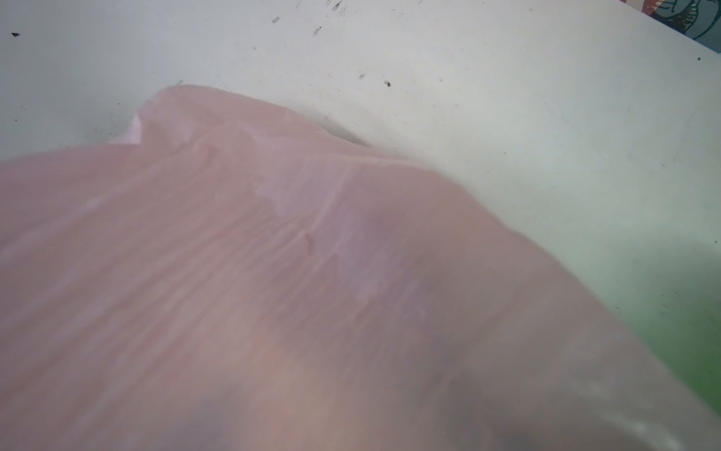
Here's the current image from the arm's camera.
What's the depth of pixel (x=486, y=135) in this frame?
24.0 cm
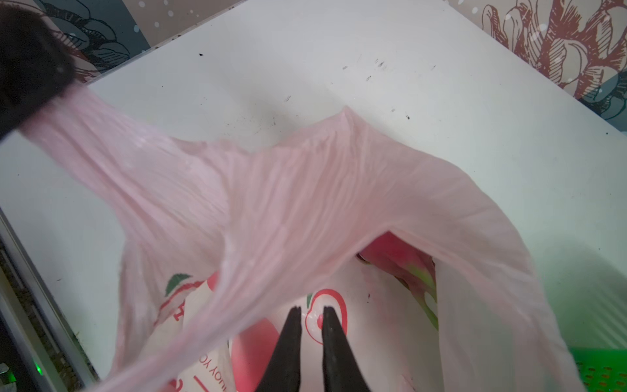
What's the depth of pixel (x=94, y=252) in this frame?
23.4 cm
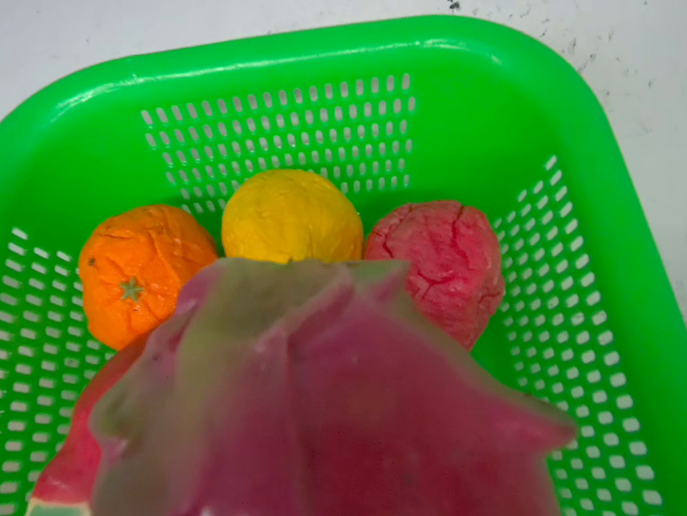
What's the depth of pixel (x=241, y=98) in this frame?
21.7 cm
